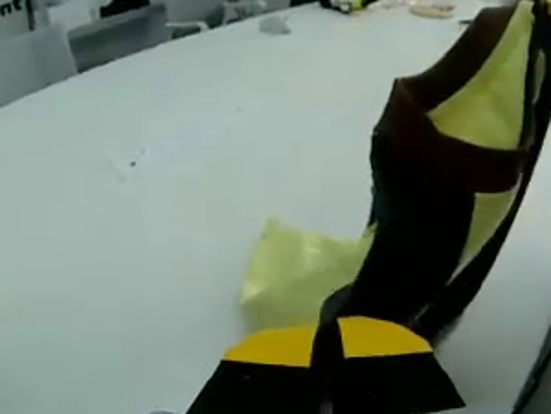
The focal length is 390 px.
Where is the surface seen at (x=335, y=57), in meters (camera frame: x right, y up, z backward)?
(0.146, 0.367, -0.908)

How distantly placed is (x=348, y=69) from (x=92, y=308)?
72.6 cm

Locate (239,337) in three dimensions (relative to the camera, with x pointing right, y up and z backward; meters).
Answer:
(-0.035, -0.122, -0.349)

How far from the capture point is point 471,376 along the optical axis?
0.947ft

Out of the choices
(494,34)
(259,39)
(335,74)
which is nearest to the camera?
(494,34)

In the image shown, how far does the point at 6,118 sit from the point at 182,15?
1430mm

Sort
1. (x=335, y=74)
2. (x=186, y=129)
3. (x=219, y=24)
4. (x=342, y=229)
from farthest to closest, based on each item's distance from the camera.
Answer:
(x=219, y=24) > (x=335, y=74) > (x=186, y=129) > (x=342, y=229)

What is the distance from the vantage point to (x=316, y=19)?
1250 millimetres

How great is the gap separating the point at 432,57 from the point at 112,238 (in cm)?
84.7

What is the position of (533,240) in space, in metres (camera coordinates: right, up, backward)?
(0.304, -0.051, -0.392)

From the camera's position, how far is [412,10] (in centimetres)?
131.0

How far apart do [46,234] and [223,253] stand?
0.845 ft

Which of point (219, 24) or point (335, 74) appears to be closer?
point (335, 74)

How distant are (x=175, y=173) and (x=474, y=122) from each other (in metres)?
0.473

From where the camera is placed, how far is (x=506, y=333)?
1.023ft

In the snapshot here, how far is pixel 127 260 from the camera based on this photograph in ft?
1.426

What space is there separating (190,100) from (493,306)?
2.173 ft

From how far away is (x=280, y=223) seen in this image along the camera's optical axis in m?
0.458

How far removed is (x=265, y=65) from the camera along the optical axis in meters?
0.900

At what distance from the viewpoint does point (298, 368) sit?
8.4cm

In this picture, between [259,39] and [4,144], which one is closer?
[4,144]

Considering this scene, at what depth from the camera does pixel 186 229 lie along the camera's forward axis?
472 mm
